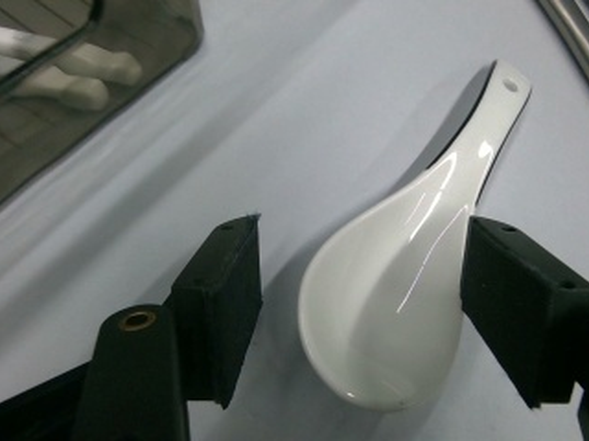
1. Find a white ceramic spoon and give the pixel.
(398, 304)
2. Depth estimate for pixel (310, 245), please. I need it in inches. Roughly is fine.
5 inches
